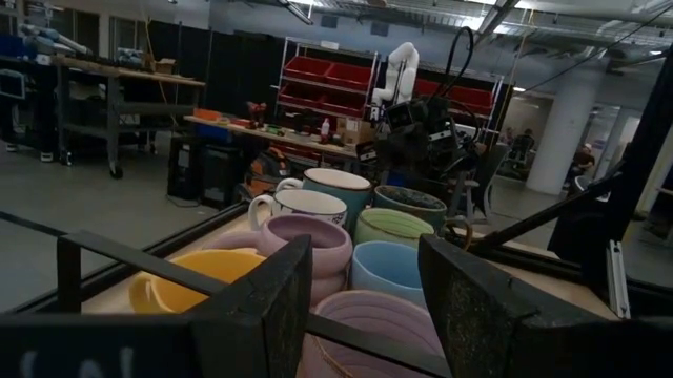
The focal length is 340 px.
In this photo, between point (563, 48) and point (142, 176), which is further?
point (563, 48)

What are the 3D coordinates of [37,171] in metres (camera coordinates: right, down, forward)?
(-2.561, -0.175, 2.862)

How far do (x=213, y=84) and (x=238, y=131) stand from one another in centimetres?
131.7

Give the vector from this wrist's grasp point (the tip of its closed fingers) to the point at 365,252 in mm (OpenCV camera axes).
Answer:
(15, 37, 205)

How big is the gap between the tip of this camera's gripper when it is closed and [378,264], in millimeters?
220

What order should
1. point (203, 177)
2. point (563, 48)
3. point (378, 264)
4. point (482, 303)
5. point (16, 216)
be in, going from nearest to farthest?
1. point (482, 303)
2. point (378, 264)
3. point (16, 216)
4. point (203, 177)
5. point (563, 48)

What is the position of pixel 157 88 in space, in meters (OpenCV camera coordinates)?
(-1.914, -1.094, 3.566)

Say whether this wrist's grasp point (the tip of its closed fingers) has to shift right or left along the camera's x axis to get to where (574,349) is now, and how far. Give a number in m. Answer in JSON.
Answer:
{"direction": "right", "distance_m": 0.022}

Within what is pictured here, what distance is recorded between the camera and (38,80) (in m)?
3.045

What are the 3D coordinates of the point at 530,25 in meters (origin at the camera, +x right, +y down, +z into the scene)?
(2.385, -2.073, 4.188)

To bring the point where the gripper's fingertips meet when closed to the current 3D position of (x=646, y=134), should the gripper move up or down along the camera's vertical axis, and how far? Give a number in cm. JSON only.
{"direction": "up", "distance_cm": 12.1}

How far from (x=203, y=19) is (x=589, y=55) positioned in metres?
4.961

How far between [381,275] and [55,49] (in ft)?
13.052

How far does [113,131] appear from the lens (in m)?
3.083

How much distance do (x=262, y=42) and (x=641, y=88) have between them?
4.827 metres

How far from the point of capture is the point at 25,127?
3.154 metres

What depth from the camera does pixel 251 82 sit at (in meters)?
3.781

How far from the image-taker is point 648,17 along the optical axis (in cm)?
343.8

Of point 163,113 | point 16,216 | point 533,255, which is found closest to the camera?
point 533,255

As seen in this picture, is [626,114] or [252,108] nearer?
[252,108]

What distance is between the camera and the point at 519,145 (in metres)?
4.611

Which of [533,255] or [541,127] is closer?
[533,255]

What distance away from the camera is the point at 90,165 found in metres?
3.261

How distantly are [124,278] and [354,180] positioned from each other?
316 mm

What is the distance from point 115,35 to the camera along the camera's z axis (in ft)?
13.881

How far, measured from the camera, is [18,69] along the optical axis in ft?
9.976

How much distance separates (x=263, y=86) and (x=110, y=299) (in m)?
3.676
